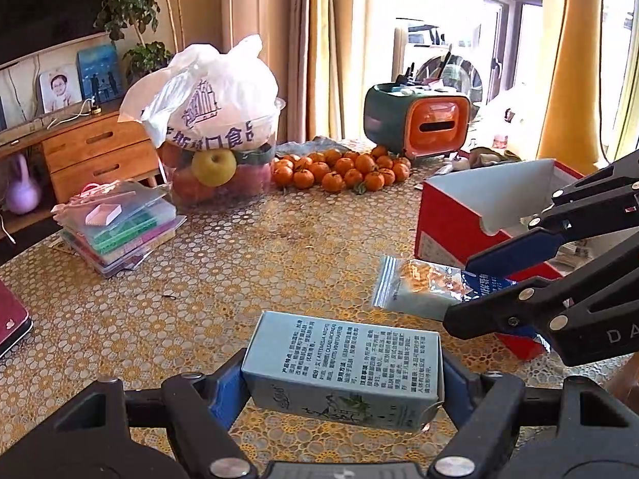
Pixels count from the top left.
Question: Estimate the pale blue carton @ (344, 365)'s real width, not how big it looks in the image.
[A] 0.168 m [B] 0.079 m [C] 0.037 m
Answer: [C] 0.037 m

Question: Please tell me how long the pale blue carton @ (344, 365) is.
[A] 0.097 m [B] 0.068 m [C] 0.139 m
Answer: [B] 0.068 m

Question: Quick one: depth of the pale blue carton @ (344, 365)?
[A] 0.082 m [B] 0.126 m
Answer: [B] 0.126 m

